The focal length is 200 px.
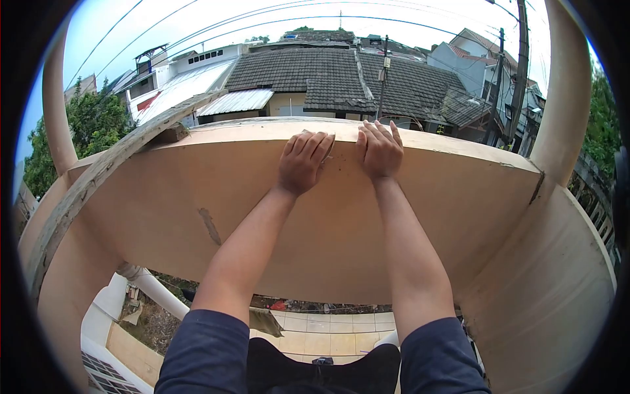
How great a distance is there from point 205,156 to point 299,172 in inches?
10.66

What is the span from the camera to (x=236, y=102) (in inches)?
330.63

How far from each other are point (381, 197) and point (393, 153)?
0.100m

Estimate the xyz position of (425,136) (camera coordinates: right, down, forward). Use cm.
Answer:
(29.2, -17.2, 49.4)

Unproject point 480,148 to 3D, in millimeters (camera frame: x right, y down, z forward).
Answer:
(488, -150, 463)

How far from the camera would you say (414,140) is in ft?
1.505

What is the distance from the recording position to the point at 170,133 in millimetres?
444

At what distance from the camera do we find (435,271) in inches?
9.76

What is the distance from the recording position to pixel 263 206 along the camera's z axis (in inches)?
14.47

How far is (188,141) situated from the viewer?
44.9 centimetres

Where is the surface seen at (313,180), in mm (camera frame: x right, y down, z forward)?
(-18, -36, 431)

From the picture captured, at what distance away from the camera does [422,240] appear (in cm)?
29.6

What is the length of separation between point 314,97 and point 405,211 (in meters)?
9.478

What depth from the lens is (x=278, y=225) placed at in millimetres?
376

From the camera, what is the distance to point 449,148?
1.449ft
